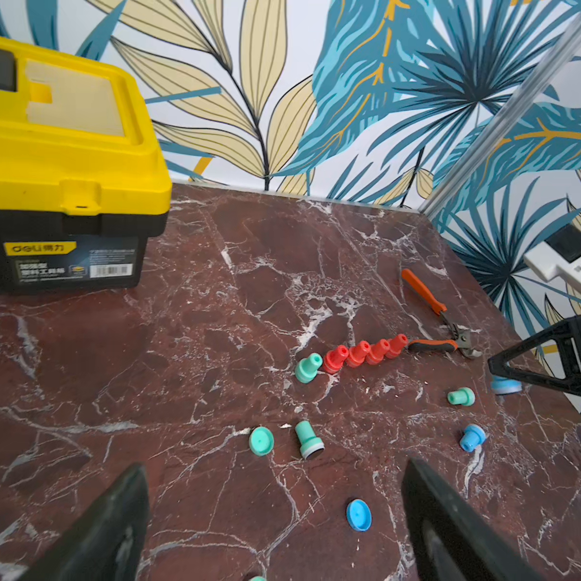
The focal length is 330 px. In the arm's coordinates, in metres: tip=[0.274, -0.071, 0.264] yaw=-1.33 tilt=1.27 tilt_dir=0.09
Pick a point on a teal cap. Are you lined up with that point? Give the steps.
Teal cap: pixel (262, 438)
Going straight down, the gripper lands at: (148, 569)
Offset right in the picture ≈ 0.092 m
Offset up in the picture ≈ 0.106 m
Picture right, in the arm's axes = (cos(yaw), sin(yaw)) = (cos(-1.33), sin(-1.33)) = (0.238, -0.971)
Picture up, in the arm's axes = (-sin(yaw), cos(yaw)) = (0.971, 0.238)
Move = offset right × picture right + offset up × picture up = 0.092 × (0.238, -0.971) + 0.106 × (0.971, 0.238) = (0.125, -0.064) m
Target = tip + move = (0.274, -0.071) + (0.125, -0.064) = (0.399, -0.135) m
Length of the move = √(0.125² + (-0.064)²) = 0.140 m
Lined up (within 0.02 m)? 0.140 ≥ 0.02, so no
